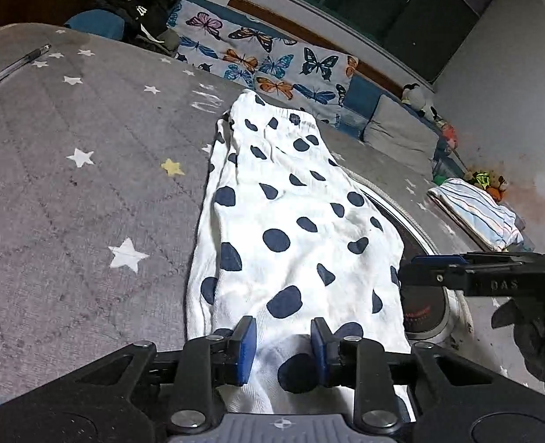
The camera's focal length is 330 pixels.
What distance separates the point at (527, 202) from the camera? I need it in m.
1.72

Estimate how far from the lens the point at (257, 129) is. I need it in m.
0.39

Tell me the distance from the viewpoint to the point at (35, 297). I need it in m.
0.13

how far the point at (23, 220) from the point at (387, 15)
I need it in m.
3.13

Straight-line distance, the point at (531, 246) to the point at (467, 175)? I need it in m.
0.72

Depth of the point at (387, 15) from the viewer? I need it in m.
2.40

